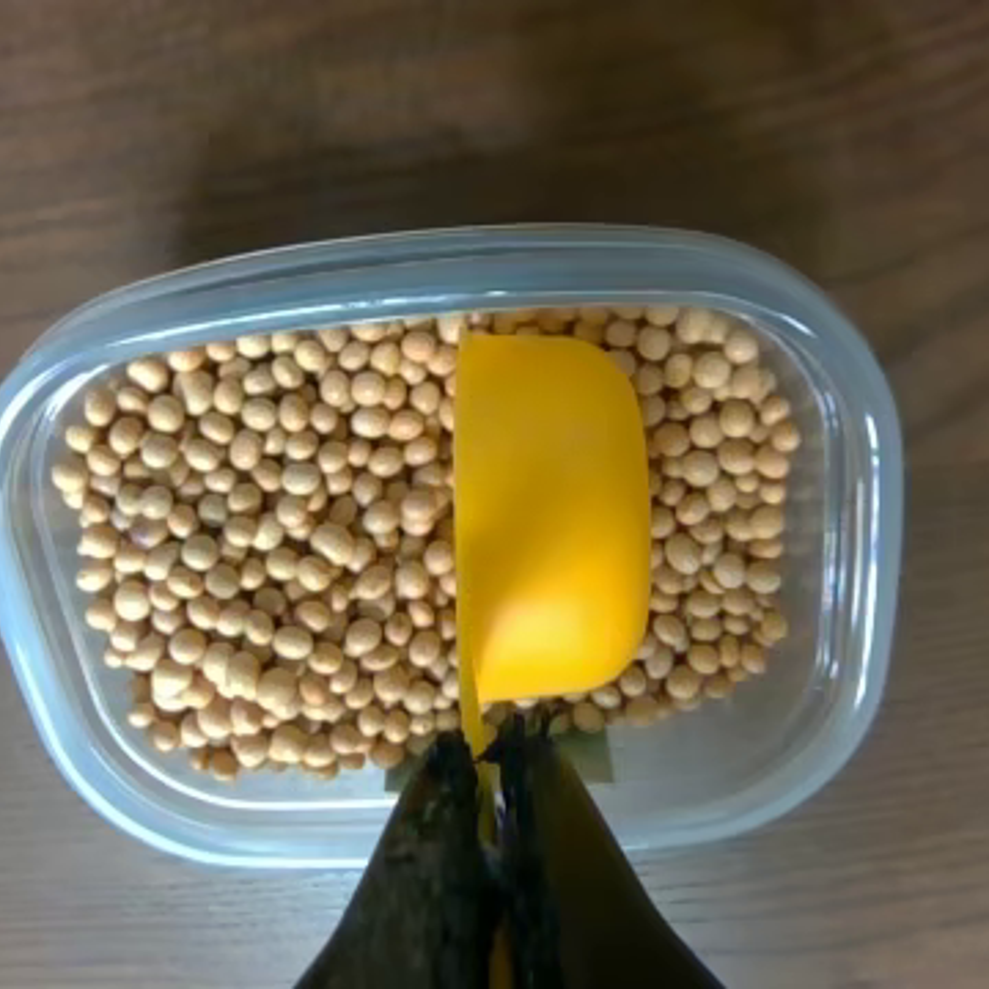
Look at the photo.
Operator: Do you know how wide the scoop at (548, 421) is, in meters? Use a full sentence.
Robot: In reality, the scoop at (548, 421) is 0.030 m wide.
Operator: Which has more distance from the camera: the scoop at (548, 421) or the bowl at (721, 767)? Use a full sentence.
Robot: Between the bowl at (721, 767) and the scoop at (548, 421), the more distant from the lens is the bowl.
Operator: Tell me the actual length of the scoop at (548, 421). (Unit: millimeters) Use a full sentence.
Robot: The length of the scoop at (548, 421) is about 56 mm.
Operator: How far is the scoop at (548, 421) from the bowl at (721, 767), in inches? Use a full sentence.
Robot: The distance separating the scoop at (548, 421) and the bowl at (721, 767) is roughly 3.4 in.
